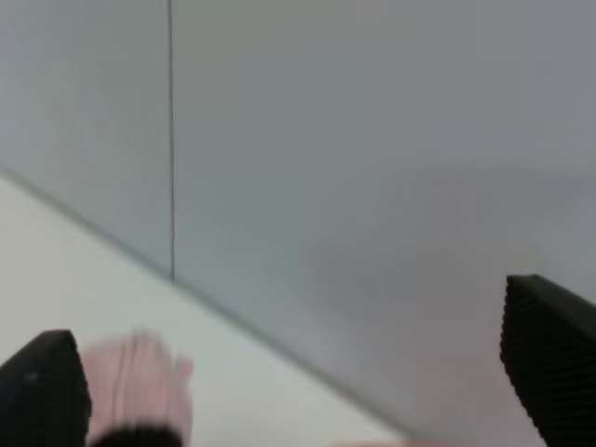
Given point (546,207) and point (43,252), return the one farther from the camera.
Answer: Point (43,252)
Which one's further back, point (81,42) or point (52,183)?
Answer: Point (52,183)
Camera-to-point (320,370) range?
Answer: 46.0 cm
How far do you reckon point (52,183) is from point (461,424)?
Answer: 50.0 cm
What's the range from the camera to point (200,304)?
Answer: 52.7 cm
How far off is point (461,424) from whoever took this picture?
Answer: 39.6 cm
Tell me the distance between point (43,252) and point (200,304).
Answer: 17.4 cm
